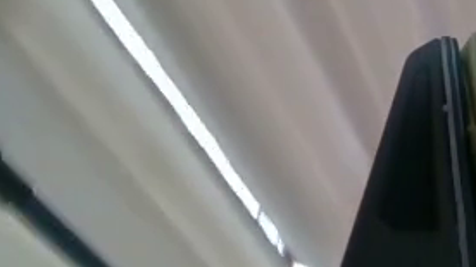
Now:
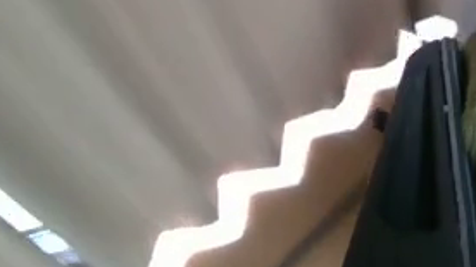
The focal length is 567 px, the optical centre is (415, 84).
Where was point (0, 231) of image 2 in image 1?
[237, 213]
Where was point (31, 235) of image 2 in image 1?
[259, 220]
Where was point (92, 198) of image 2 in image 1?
[311, 199]
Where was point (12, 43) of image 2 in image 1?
[278, 55]
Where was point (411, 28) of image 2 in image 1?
out of view
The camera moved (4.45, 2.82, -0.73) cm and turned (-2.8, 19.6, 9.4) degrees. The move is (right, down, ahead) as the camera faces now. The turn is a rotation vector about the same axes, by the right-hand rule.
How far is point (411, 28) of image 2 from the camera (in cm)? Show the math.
Same point in image 1: out of view, so can't triangulate
Estimated depth ≈ 136.8 cm
